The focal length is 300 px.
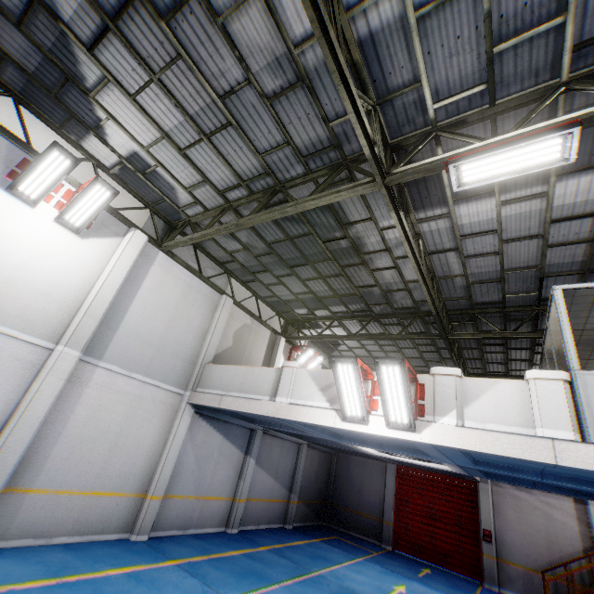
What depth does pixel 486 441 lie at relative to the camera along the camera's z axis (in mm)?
5434

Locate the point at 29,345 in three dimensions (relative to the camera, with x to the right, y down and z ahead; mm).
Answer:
(-6297, 1146, 6984)

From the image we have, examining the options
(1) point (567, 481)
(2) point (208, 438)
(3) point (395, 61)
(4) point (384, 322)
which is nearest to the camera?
(3) point (395, 61)

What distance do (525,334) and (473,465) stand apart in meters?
4.77

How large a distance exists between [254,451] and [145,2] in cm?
1376

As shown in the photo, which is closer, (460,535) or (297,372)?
(297,372)

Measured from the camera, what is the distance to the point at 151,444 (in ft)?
30.1

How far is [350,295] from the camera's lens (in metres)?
12.1

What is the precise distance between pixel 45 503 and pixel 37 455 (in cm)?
117

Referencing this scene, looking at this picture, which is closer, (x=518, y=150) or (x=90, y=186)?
(x=518, y=150)

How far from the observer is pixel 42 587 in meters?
5.38

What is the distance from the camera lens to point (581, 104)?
5.04m

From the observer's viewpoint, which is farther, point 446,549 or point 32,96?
point 446,549

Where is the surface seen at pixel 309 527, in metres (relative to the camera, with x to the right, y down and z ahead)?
(0.64, 11.82, 15.23)

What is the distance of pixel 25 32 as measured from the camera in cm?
591

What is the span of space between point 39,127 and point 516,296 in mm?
14741

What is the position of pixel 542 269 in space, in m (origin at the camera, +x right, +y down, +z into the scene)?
(7.02, -0.78, 8.49)

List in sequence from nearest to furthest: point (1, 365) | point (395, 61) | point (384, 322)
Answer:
point (395, 61) → point (1, 365) → point (384, 322)

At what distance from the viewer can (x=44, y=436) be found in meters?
7.06

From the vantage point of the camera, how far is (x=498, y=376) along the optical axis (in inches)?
634

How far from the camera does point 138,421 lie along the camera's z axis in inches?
351

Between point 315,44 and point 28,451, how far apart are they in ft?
33.9

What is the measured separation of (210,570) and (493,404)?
8.08 meters
